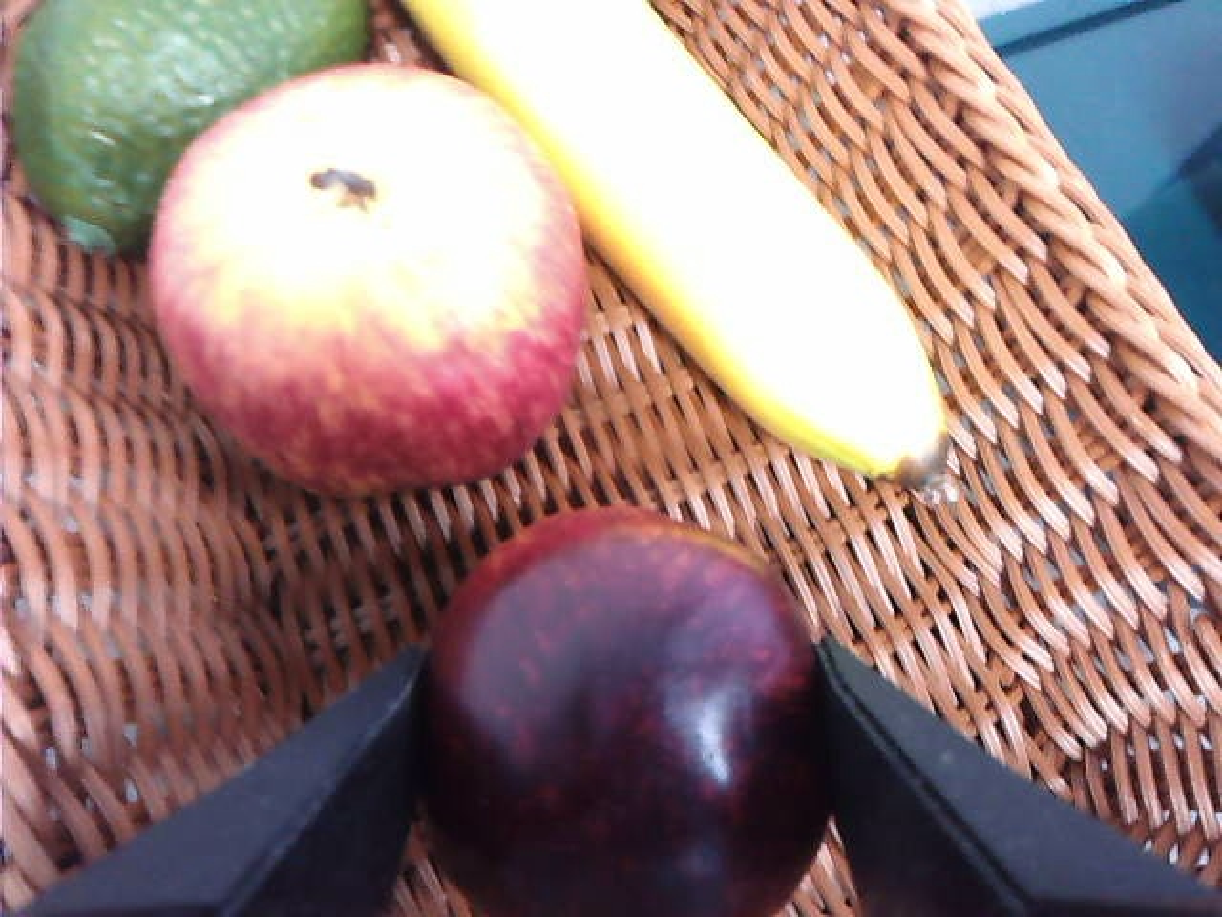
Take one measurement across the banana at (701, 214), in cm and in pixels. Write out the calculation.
Real size ≈ 3.7 cm
Edges: (625, 281), (774, 152)
Size in the image = sqrt((774 - 625)^2 + (281 - 152)^2) = 197 px
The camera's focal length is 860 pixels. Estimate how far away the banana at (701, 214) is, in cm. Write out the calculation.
Distance from the camera = focal length * real size / size in the image = 860 * 3.7 / 197 = 16.2 cm
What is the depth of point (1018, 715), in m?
0.17
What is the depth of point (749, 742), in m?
0.09
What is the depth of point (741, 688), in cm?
9.6
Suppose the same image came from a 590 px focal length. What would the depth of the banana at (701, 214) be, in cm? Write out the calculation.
Distance from the camera = focal length * real size / size in the image = 590 * 3.7 / 197 = 11.1 cm
